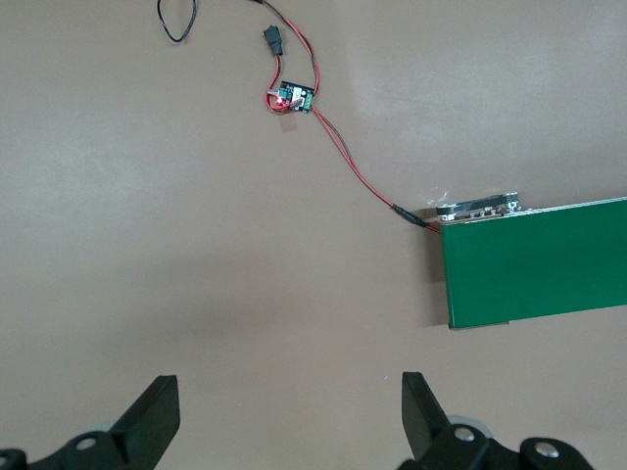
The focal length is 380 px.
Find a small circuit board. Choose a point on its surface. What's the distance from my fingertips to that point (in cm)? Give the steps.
Where the fingertips would meet: at (292, 382), depth ≈ 16.4 cm
Small circuit board: at (295, 93), depth ≈ 54.4 cm
Ahead = object depth - fingertip depth = 54.4 - 16.4 = 38.0 cm
Right of the fingertips ≈ -2.0 cm
Down from the fingertips ≈ -27.2 cm
Total distance = sqrt(ahead^2 + right^2 + down^2) = sqrt(38.0^2 + (-2.0)^2 + (-27.2)^2) = 46.8 cm
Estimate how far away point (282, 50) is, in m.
0.545
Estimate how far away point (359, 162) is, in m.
0.570
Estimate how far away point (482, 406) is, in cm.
63.1
